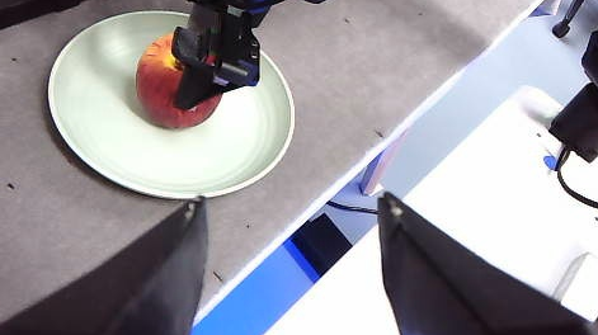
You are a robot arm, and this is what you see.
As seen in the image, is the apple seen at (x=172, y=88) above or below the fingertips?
above
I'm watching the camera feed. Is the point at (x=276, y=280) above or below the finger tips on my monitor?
below
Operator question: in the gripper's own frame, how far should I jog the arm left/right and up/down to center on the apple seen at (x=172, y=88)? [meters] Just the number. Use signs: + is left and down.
[0.092, 0.075]
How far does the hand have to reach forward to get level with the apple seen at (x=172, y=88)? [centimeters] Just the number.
29.7
